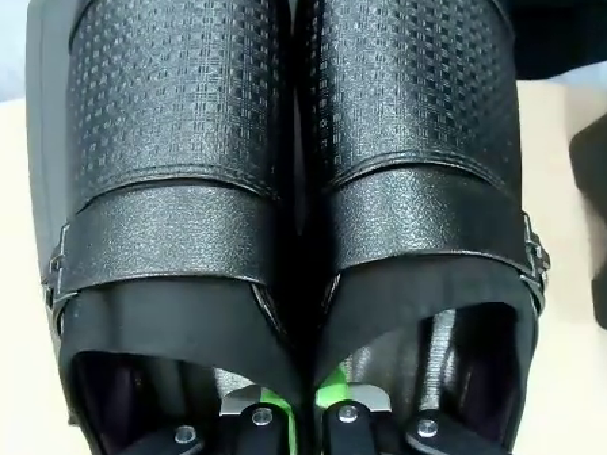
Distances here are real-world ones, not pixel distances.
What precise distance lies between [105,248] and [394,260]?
0.07m

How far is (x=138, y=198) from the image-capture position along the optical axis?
11.0 cm

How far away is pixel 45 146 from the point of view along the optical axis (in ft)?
0.78

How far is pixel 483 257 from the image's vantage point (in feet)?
0.36

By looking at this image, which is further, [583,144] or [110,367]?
[583,144]

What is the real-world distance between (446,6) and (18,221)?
1.057ft

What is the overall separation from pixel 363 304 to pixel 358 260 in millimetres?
10

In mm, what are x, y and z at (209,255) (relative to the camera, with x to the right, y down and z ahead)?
(-21, 6, 107)

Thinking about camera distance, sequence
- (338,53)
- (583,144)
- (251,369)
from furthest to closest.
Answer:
(583,144), (338,53), (251,369)

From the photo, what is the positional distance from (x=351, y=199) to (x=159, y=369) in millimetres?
70

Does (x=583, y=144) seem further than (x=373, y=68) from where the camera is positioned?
Yes

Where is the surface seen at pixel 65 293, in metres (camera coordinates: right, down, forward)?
(-0.057, 0.016, 0.107)

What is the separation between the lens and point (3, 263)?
31.3 cm

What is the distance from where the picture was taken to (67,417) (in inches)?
11.84

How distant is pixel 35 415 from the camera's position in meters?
0.30

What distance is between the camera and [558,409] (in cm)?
34.4

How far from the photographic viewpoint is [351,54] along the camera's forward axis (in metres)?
0.13

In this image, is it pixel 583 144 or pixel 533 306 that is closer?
pixel 533 306

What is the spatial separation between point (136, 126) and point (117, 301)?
44 millimetres

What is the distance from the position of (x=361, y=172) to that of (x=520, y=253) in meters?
0.04

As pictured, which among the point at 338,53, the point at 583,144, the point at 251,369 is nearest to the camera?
the point at 251,369

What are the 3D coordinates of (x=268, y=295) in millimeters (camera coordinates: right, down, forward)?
(-8, 16, 112)

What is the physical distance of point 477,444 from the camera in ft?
0.31
